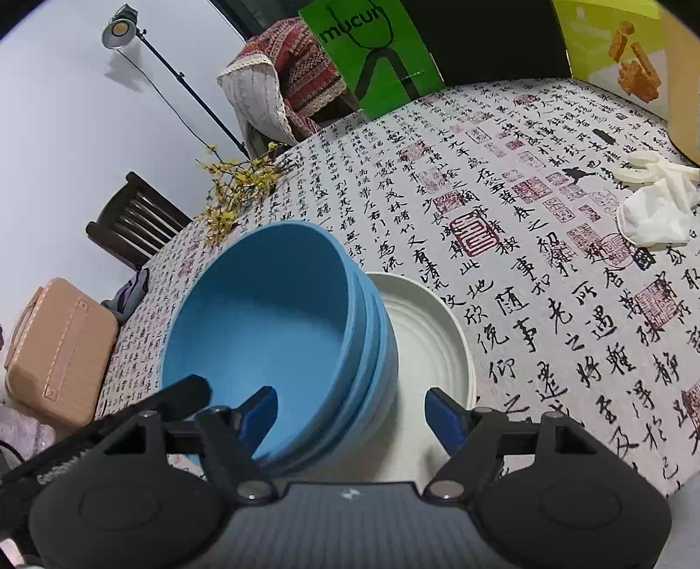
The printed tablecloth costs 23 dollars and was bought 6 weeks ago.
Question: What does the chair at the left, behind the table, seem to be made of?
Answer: Dark wood

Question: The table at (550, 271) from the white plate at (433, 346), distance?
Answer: 12.4 centimetres

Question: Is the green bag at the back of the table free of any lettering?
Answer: No, it has lettering on it.

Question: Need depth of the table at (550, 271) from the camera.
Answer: 24.2 centimetres

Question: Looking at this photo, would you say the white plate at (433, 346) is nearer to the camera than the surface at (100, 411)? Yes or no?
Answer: Yes

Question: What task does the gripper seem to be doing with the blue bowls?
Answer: Stacking or moving them on a plate

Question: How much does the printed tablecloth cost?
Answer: The printed tablecloth costs 23 dollars.

